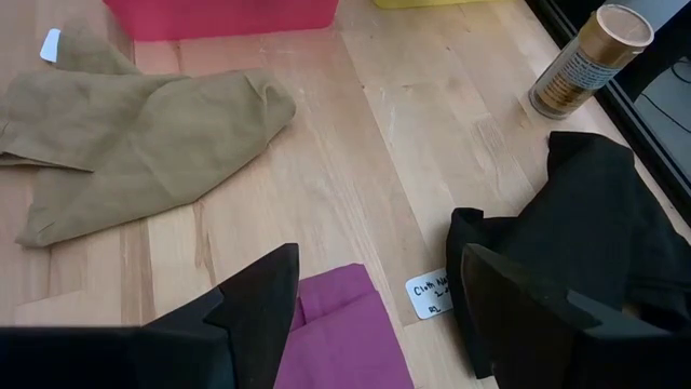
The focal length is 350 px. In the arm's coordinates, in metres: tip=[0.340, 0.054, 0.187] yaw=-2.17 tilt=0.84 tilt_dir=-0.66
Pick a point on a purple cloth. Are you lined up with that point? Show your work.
Purple cloth: at (340, 335)
Spot straight below the gripper: (346, 325)
Offset right in the picture ≈ -0.005 m
Offset up in the picture ≈ -0.007 m
Picture right, in the arm's axes = (cos(yaw), sin(yaw)) = (cos(-2.17), sin(-2.17)) = (-0.564, -0.826)
Picture up, in the arm's axes = (-sin(yaw), cos(yaw)) = (0.826, -0.564)
Move = offset right × picture right + offset up × picture up = -0.005 × (-0.564, -0.826) + (-0.007) × (0.826, -0.564) = (-0.003, 0.008) m
Target = tip + move = (0.340, 0.054) + (-0.003, 0.008) = (0.337, 0.062) m
Distance to move = √((-0.003)² + 0.008²) = 0.009 m
Lined up (within 0.02 m)? 0.009 < 0.02, so yes
